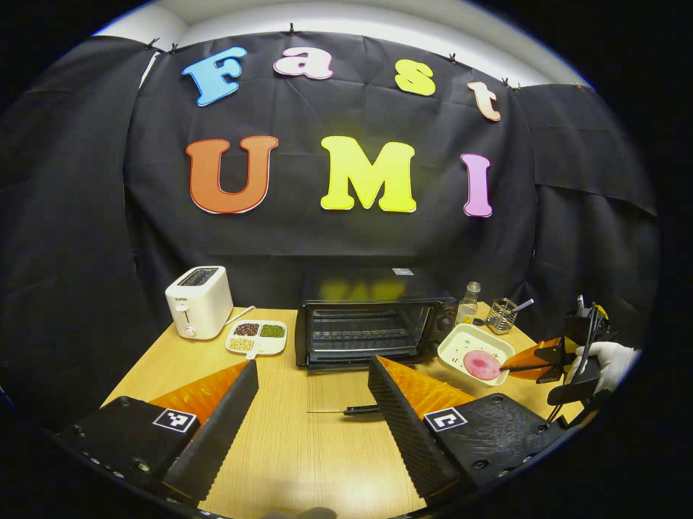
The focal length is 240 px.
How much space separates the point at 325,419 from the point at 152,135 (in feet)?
3.342

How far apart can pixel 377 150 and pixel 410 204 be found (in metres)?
0.239

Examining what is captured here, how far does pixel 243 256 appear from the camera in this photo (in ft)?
2.289

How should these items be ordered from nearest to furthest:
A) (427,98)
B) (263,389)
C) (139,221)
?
(263,389), (139,221), (427,98)

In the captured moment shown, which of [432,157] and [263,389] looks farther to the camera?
[432,157]

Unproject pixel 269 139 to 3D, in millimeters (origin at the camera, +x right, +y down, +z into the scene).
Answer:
(-228, -435, 635)

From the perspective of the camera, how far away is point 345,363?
1.471 feet

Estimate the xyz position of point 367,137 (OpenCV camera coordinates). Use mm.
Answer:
(83, -466, 708)

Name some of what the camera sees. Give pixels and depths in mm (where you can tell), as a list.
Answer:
- white toaster [199,302]: 455 mm
- round pink food [482,364]
- white dish [460,344]
- black electric oven [363,329]: 548 mm

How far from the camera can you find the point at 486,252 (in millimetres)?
867

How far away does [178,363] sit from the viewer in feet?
1.245

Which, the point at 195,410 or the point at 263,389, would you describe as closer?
the point at 195,410

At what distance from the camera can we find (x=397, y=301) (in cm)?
42.1

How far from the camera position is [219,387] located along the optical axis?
9.5 cm

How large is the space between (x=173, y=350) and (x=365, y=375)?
0.452m

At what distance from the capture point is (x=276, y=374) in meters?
0.422

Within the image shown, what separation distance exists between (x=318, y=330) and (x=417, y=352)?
0.236m

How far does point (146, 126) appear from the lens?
0.461m
